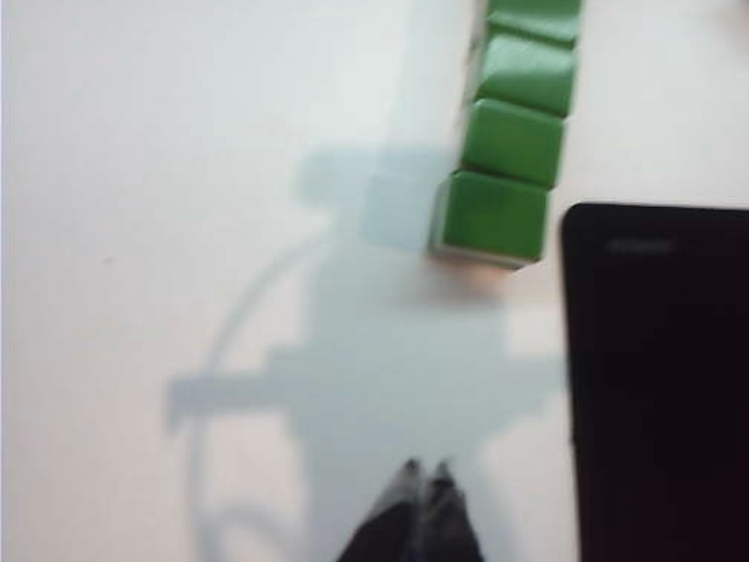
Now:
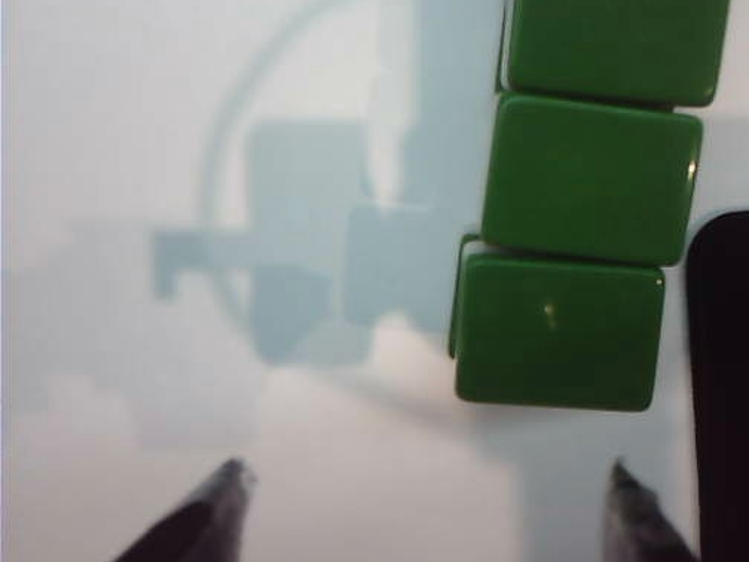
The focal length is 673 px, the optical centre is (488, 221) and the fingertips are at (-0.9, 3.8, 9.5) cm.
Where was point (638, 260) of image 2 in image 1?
[535, 181]
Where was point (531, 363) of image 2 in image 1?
[481, 227]
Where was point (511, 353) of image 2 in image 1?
[472, 220]
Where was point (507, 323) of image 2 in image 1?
[471, 204]
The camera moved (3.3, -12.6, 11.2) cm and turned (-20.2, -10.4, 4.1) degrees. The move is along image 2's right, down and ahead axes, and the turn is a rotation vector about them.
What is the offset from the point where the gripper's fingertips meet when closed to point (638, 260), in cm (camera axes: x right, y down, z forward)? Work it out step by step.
Match in image 1: (535, 181)
Lens distortion: small
Corrected for the turn = (535, 181) rotated by (20.2, 10.4, -4.1) degrees = (660, -88)
Shift in y = -88 − 260 = -348 px
Pixels from centre = -88 − 221 = -309 px
Depth = (focal length × move down − pixels from centre × move ahead) / shift = (673 × (-12.6) − (-309) × 11.2) / (-348) = (-8479.8 − (-3460.8)) / (-348) = -5019 / (-348) = 14.4 cm
Right of the camera = (x − centre x) × depth / focal length = (638 − 488) × 14.4 / 673 = 3.2 cm
Down from the camera = (y − centre y) × depth / focal length = (260 − 221) × 14.4 / 673 = 0.8 cm
From the fingertips = (right, down, depth) − fingertips = (3.2, 0.8, 14.4) − (-0.9, 3.8, 9.5) = (4.1, -3.0, 4.9) cm
Between the fingers? no
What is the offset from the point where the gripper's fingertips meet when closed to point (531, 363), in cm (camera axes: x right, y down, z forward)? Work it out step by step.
Match in image 1: (481, 227)
Lens distortion: small
Corrected for the turn = (481, 227) rotated by (20.2, 10.4, -4.1) degrees = (600, -26)
Shift in y = -26 − 363 = -389 px
Pixels from centre = -26 − 221 = -247 px
Depth = (focal length × move down − pixels from centre × move ahead) / shift = (673 × (-12.6) − (-247) × 11.2) / (-389) = (-8479.8 − (-2766.4)) / (-389) = -5713.4 / (-389) = 14.7 cm
Right of the camera = (x − centre x) × depth / focal length = (531 − 488) × 14.7 / 673 = 0.9 cm
Down from the camera = (y − centre y) × depth / focal length = (363 − 221) × 14.7 / 673 = 3.1 cm
From the fingertips = (right, down, depth) − fingertips = (0.9, 3.1, 14.7) − (-0.9, 3.8, 9.5) = (1.8, -0.7, 5.2) cm
Between the fingers? no
